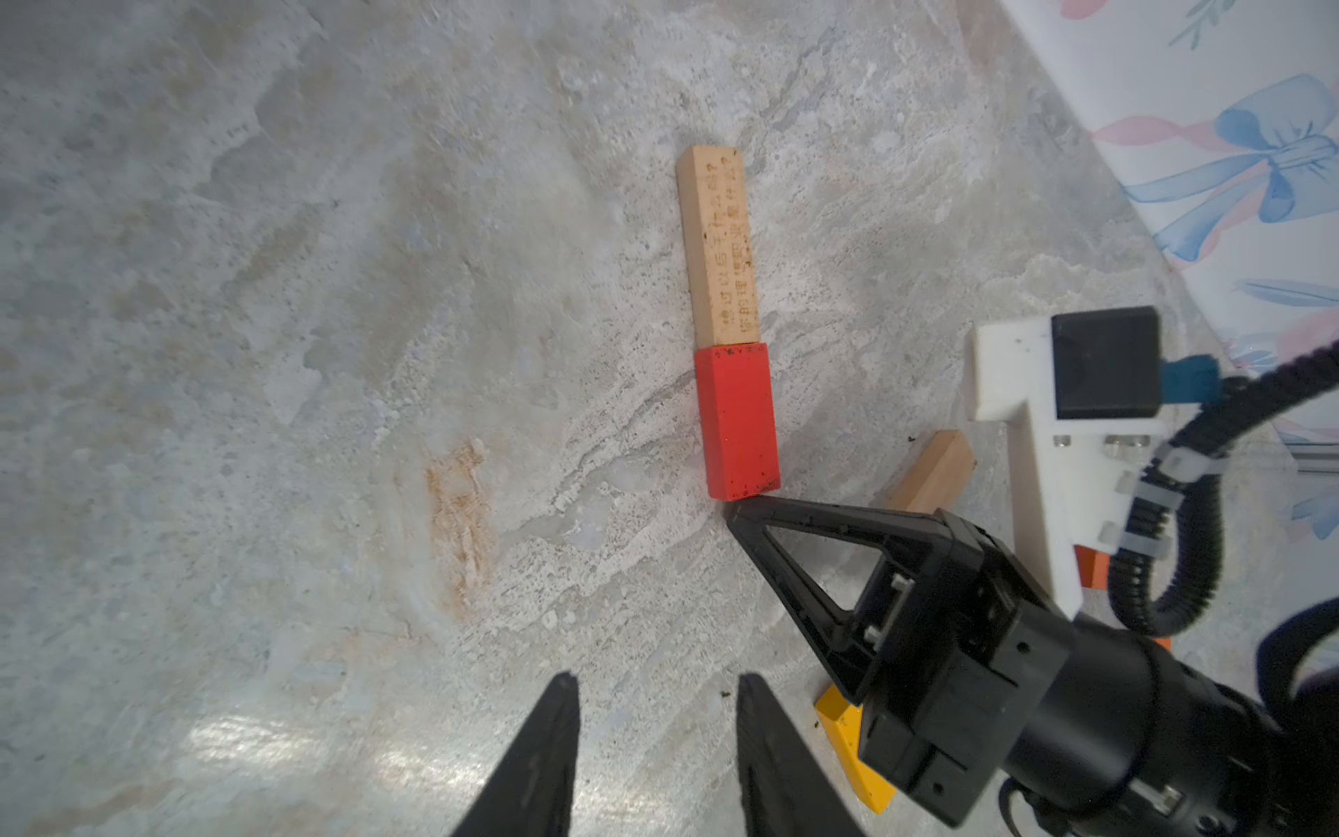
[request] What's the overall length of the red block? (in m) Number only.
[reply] 0.059
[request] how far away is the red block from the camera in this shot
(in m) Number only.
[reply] 0.191
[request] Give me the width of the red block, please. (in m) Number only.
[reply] 0.032
